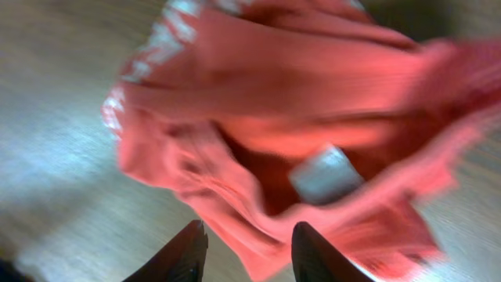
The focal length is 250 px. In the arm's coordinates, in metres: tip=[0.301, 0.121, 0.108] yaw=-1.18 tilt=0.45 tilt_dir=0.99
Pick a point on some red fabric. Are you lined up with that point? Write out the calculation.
Red fabric: pixel (277, 77)
Where the gripper would land: (274, 192)
Error right in the image ≈ 0.001 m
Error up in the image ≈ 0.066 m
Image right, in the arm's axes = (cos(yaw), sin(yaw)) = (cos(-1.18), sin(-1.18)) = (0.381, -0.925)
Image up, in the arm's axes = (-sin(yaw), cos(yaw)) = (0.925, 0.381)
Move = error right · image right + error up · image up = 0.001 · (0.381, -0.925) + 0.066 · (0.925, 0.381) = (0.061, 0.024) m
Target = tip + move = (0.301, 0.121) + (0.061, 0.024) = (0.362, 0.145) m
Length of the move = √(0.061² + 0.024²) = 0.066 m
Lined up (within 0.02 m)? 0.066 ≥ 0.02, so no
